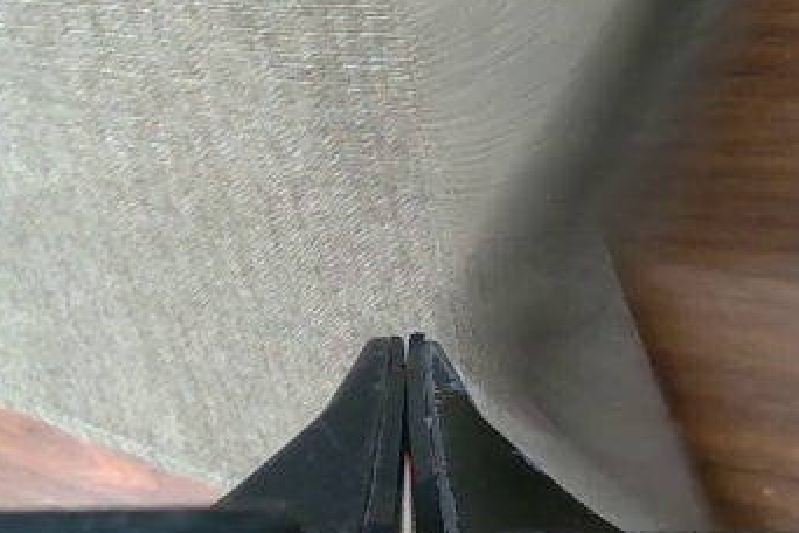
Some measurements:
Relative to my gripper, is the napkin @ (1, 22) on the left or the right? left
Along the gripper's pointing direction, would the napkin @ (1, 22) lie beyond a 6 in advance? no
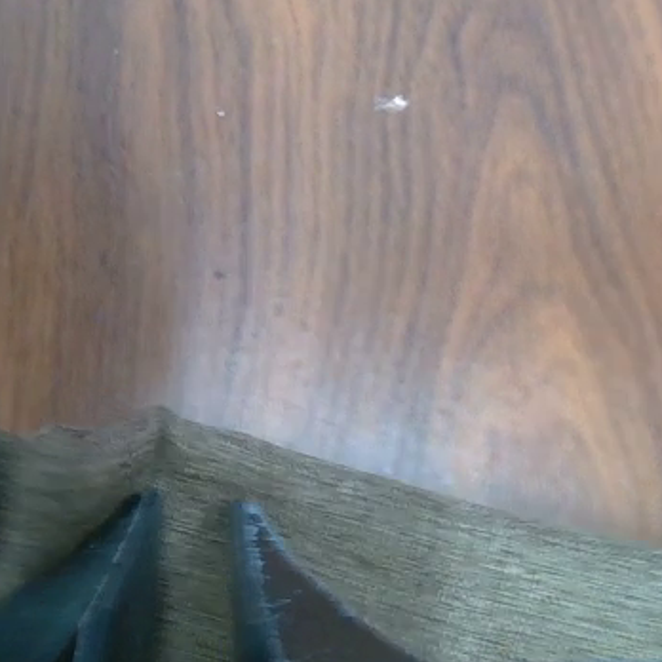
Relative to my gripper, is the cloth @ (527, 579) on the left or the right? right
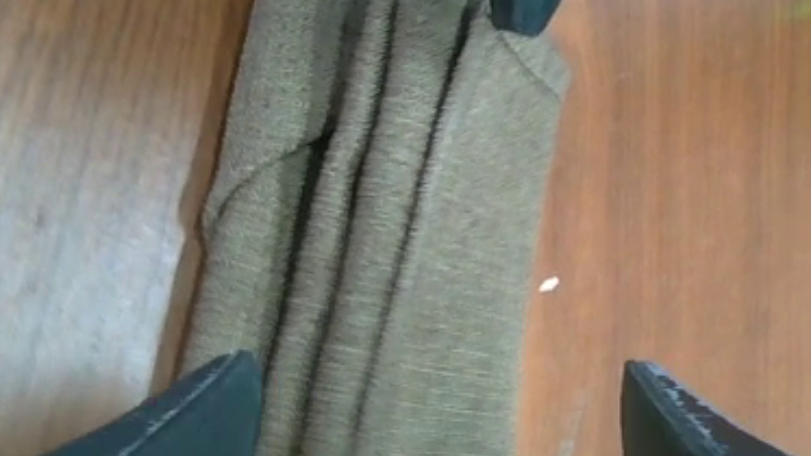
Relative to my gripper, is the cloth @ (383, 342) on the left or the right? left
